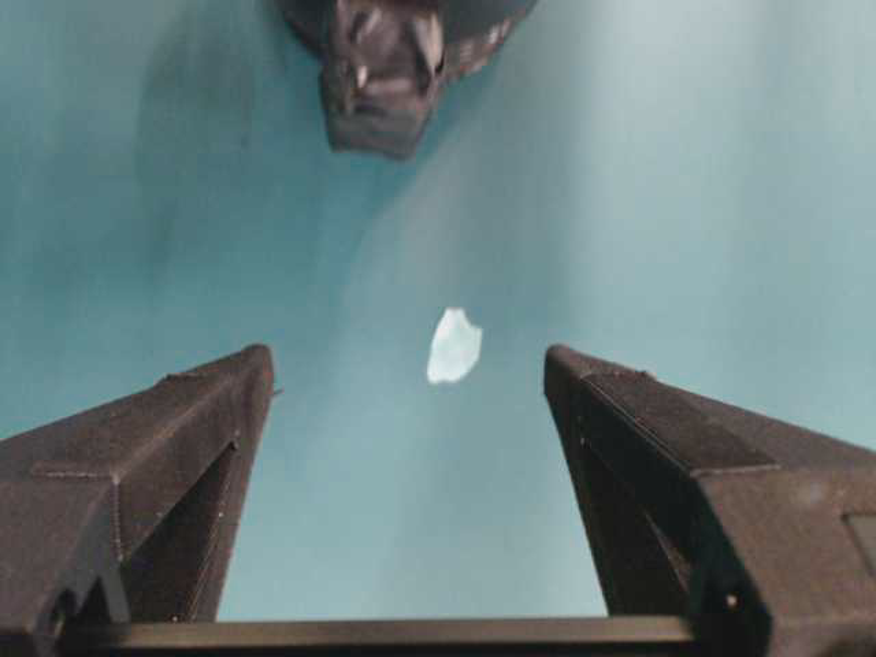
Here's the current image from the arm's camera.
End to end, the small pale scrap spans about 1.8 centimeters.
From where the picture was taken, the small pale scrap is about 20.8 centimeters away.
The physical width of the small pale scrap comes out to 1.2 centimeters.
